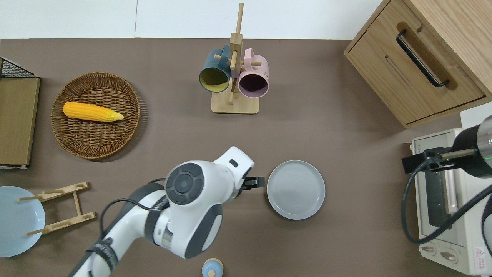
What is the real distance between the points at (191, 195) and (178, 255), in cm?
12.0
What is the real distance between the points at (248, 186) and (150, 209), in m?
0.28
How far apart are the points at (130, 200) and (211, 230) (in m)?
0.16
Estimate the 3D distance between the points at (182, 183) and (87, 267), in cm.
18.5
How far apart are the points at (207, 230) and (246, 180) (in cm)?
21.8
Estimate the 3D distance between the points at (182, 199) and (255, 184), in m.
0.26
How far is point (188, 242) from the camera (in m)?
0.45
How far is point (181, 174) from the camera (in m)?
0.43
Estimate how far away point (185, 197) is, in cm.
42.1
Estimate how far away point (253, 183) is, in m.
0.65
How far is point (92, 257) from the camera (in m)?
0.42
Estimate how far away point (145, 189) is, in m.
0.50
